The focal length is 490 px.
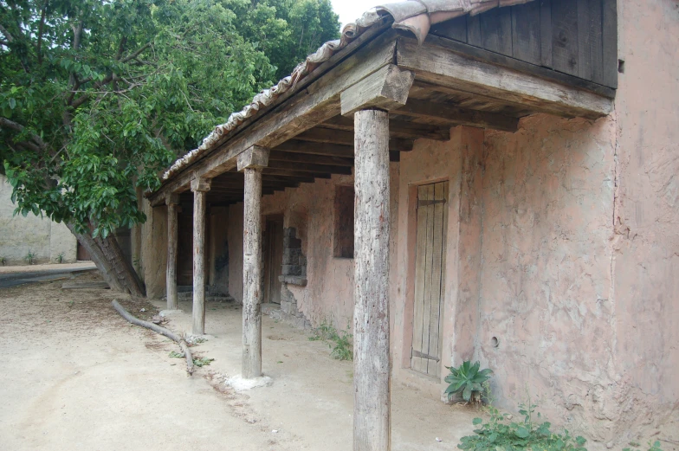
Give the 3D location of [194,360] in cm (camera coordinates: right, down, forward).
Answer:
(-186, 173, 628)

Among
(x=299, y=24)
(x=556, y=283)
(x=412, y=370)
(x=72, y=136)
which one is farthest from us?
(x=299, y=24)

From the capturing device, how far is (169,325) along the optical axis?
8.52m

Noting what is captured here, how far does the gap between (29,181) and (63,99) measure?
6.50ft

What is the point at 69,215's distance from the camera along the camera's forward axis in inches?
358

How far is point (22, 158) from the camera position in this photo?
371 inches

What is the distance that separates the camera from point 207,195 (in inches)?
405

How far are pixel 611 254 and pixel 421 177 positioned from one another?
7.02ft

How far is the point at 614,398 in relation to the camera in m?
3.50

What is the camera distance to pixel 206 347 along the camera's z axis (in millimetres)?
6945

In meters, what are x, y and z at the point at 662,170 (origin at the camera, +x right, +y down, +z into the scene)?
(2.56, -0.43, 3.87)

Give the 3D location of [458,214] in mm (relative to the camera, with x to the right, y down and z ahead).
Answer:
(1122, -106, 4617)

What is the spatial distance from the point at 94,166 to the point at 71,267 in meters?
13.4

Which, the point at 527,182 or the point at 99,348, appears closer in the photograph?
the point at 527,182

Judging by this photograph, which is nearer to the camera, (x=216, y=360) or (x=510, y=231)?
(x=510, y=231)

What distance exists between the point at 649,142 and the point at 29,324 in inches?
361

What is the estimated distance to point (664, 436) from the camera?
375cm

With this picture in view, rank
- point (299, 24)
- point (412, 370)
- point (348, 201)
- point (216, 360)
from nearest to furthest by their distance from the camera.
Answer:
point (412, 370) < point (216, 360) < point (348, 201) < point (299, 24)

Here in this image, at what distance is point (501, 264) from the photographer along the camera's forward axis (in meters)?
4.47

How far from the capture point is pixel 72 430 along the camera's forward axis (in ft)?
13.2

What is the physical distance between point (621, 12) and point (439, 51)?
1962 millimetres

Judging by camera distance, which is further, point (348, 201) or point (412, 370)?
point (348, 201)

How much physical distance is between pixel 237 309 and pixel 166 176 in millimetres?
3637
